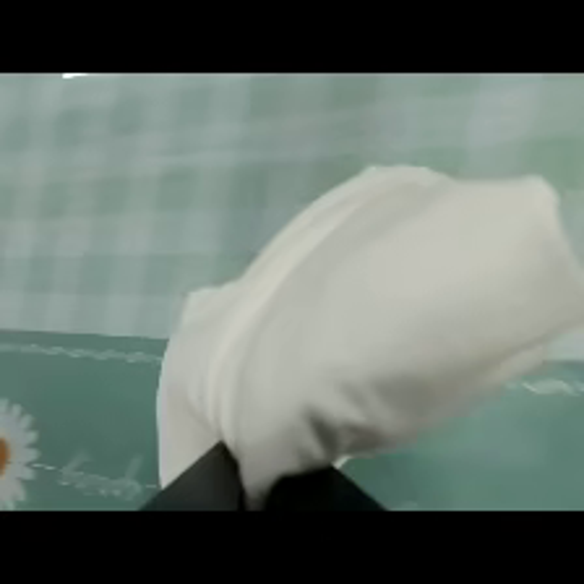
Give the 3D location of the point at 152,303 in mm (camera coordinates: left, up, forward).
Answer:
(94, 19, 556)

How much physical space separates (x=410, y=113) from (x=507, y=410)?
23.0 cm

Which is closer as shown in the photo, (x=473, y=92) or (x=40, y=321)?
(x=473, y=92)

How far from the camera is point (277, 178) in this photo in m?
0.505

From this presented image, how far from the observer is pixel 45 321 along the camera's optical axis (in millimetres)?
620

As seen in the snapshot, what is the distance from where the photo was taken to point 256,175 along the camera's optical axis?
516mm

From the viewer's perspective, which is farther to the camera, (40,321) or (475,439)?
(40,321)

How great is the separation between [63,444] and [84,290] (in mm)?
154

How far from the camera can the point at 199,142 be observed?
54.7 centimetres

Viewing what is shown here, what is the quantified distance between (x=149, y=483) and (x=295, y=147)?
32.0 centimetres

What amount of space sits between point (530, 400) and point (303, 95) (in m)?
0.298

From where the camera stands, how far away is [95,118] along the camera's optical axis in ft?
2.005

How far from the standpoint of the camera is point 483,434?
0.411 m

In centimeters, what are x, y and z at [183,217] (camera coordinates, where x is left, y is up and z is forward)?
(6.4, 9.8, 54.9)

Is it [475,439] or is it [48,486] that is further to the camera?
[48,486]

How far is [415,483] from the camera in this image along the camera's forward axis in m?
0.429

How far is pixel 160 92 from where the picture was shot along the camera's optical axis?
57.1cm

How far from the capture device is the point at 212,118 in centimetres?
54.2

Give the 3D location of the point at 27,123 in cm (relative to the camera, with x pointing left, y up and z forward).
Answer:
(24.9, 22.1, 65.8)

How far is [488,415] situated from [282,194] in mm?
238

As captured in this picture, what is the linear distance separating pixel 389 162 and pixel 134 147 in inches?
10.23
